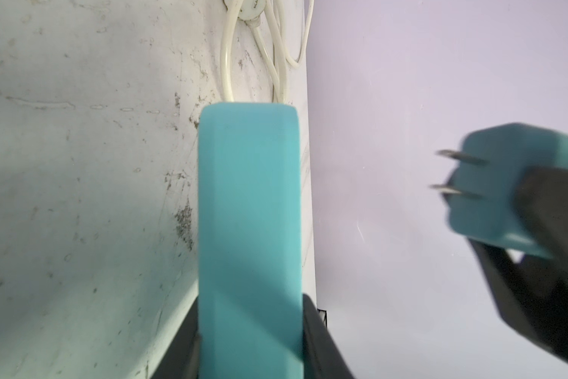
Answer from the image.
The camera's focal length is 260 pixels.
<question>Would rotating the camera to the left push the teal plug further from the centre of view?</question>
<answer>yes</answer>
<question>In the OpenGL convention, where the camera looks down the negative z axis, which object has a z value nearer to zero, the socket strip or the teal plug?</question>
<answer>the teal plug</answer>
<question>If this were one lens of a stereo pair, which would show the smaller disparity between left and right images: the teal plug or the socket strip?</question>
<answer>the socket strip</answer>
<question>From the camera's view, is the claim 'the teal plug is not right of the socket strip' mistaken?</question>
<answer>yes</answer>
